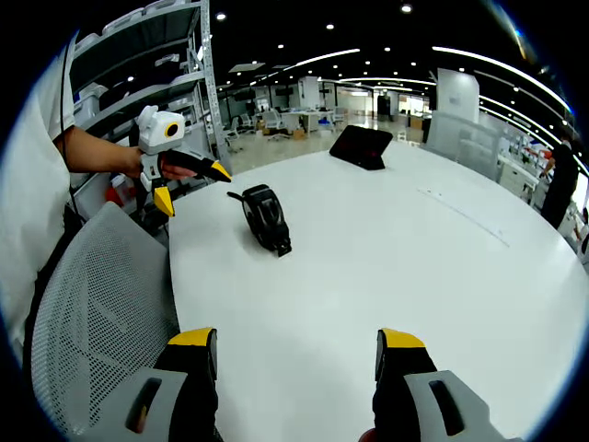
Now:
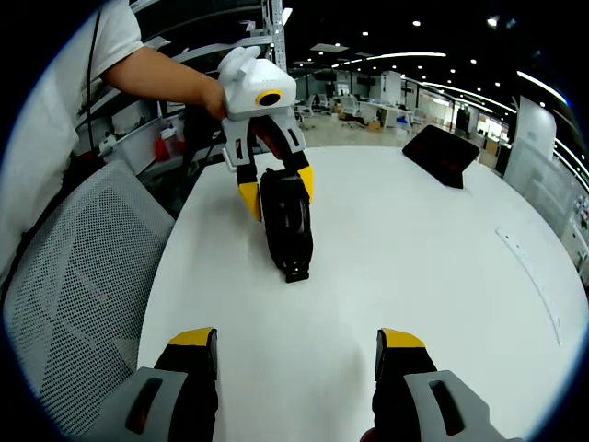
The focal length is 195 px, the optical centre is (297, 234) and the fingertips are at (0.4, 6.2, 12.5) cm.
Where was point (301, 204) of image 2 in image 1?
[276, 203]
